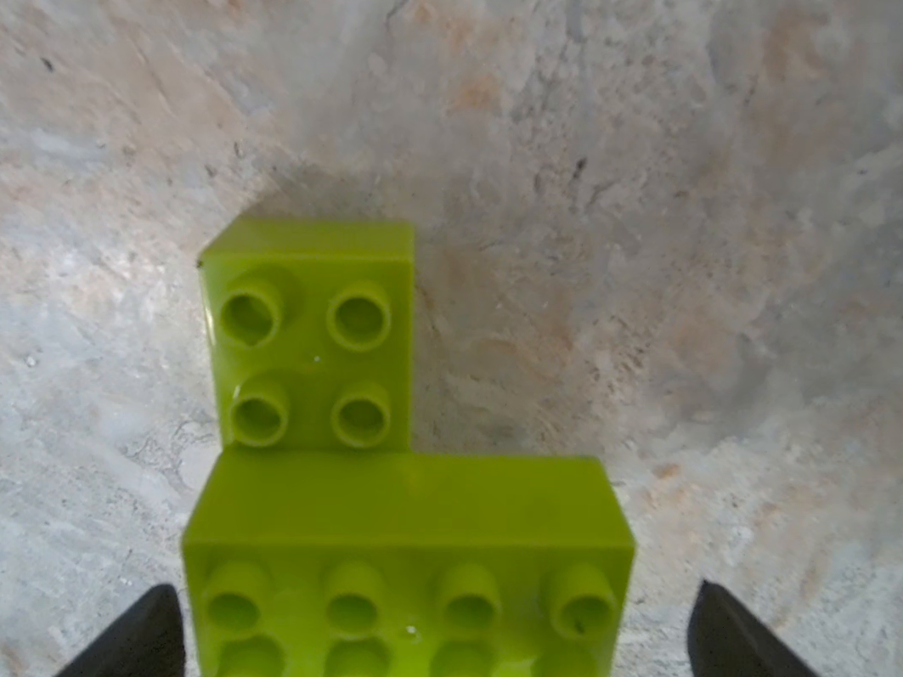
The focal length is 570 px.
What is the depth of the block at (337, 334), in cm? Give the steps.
Actual size ≈ 3.0 cm
Opposite edges: (208, 332), (411, 336)
Size in the image = √((411 - 208)² + (336 - 332)²) = 203 px
Depth = focal length · actual size / size in the image = 570 · 3.0 / 203 = 8.4 cm
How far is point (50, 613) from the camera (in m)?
0.136
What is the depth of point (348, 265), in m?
0.084
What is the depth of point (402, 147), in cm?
10.0
